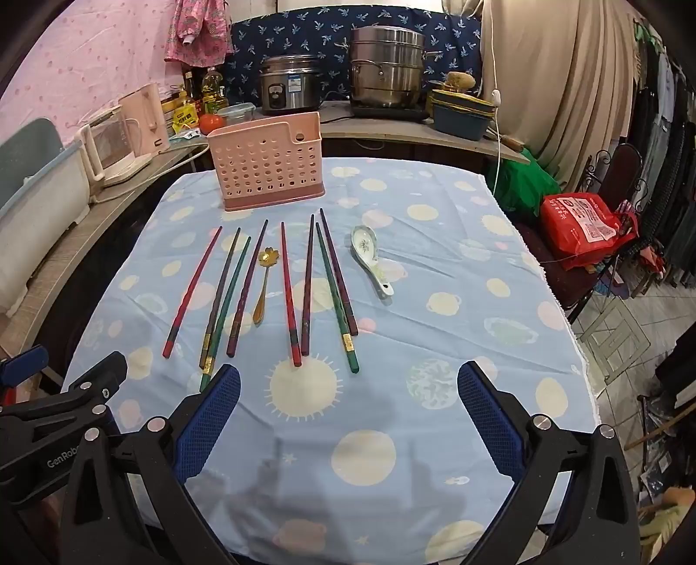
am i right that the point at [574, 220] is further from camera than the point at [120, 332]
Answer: Yes.
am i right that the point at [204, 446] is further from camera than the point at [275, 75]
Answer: No.
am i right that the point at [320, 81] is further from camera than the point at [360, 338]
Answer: Yes.
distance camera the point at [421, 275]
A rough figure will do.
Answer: Roughly 33 cm.
